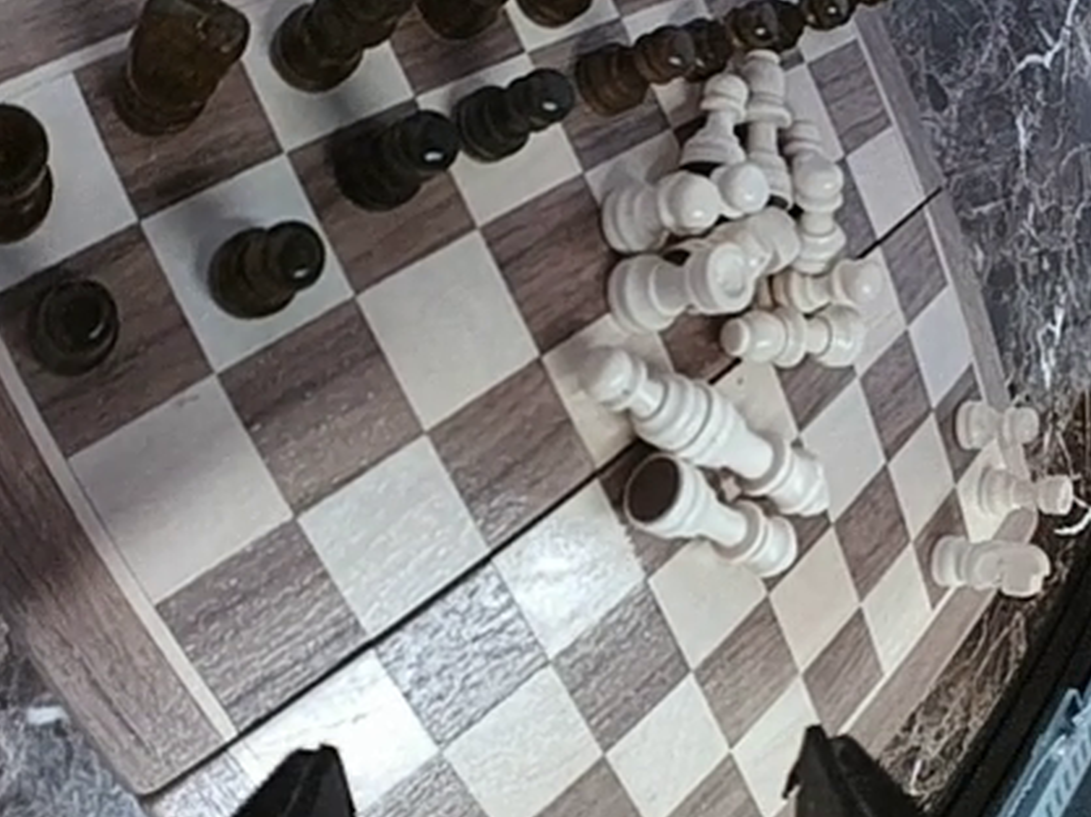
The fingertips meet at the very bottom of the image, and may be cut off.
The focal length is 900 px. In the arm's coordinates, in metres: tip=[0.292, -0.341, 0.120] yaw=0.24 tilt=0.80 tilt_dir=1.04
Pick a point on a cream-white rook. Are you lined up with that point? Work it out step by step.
Cream-white rook: pixel (674, 413)
Going straight down, the gripper lands at: (329, 650)
Error right in the image: about 0.069 m
Error up in the image: about 0.044 m
Image right, in the arm's axes = (cos(yaw), sin(yaw)) = (cos(0.24), sin(0.24)) = (0.971, 0.238)
Image up, in the arm's axes = (-sin(yaw), cos(yaw)) = (-0.238, 0.971)
Move = error right * image right + error up * image up = 0.069 * (0.971, 0.238) + 0.044 * (-0.238, 0.971) = (0.057, 0.059) m
New position = tip + move = (0.292, -0.341) + (0.057, 0.059) = (0.349, -0.282) m
Length of the move = sqrt(0.057^2 + 0.059^2) = 0.082 m
Lined up (within 0.02 m)? 0.082 >= 0.02, so no
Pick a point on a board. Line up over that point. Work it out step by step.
Board: pixel (322, 520)
Going straight down, the gripper lands at: (329, 650)
Error right in the image: about -0.001 m
Error up in the image: about 0.025 m
Image right, in the arm's axes = (cos(yaw), sin(yaw)) = (cos(0.24), sin(0.24)) = (0.971, 0.238)
Image up, in the arm's axes = (-sin(yaw), cos(yaw)) = (-0.238, 0.971)
Move = error right * image right + error up * image up = -0.001 * (0.971, 0.238) + 0.025 * (-0.238, 0.971) = (-0.007, 0.024) m
New position = tip + move = (0.292, -0.341) + (-0.007, 0.024) = (0.285, -0.317) m
Length of the move = sqrt((-0.007)^2 + 0.024^2) = 0.025 m
Lined up already (within 0.02 m)? 0.025 >= 0.02, so no
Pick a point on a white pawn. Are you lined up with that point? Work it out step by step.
White pawn: pixel (1011, 570)
Going straight down, the gripper lands at: (329, 650)
Error right in the image: about 0.200 m
Error up in the image: about -0.008 m (as if seen from straight overhead; perspective puts the point's pixel above the landing spot)
Image right, in the arm's axes = (cos(yaw), sin(yaw)) = (cos(0.24), sin(0.24)) = (0.971, 0.238)
Image up, in the arm's axes = (-sin(yaw), cos(yaw)) = (-0.238, 0.971)
Move = error right * image right + error up * image up = 0.200 * (0.971, 0.238) + (-0.008) * (-0.238, 0.971) = (0.196, 0.040) m
New position = tip + move = (0.292, -0.341) + (0.196, 0.040) = (0.488, -0.301) m
Length of the move = sqrt(0.196^2 + 0.040^2) = 0.200 m
Lined up (within 0.02 m)? 0.200 >= 0.02, so no
